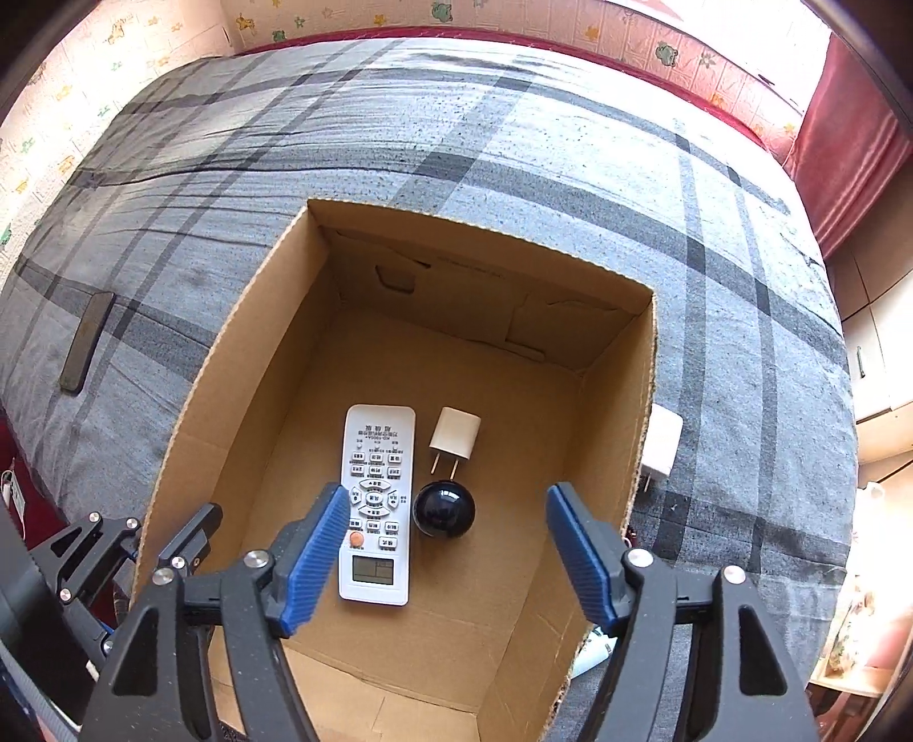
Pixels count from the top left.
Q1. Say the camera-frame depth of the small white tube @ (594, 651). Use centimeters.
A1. 18.2 centimeters

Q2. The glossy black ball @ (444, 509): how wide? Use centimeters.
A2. 3.7 centimeters

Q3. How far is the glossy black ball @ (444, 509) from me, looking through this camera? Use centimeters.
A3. 19.8 centimeters

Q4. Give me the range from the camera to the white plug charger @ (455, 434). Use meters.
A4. 0.223 meters

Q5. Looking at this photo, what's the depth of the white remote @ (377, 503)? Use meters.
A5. 0.212 meters

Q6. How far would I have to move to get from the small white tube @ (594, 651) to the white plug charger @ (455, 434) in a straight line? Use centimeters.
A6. 18.6 centimeters

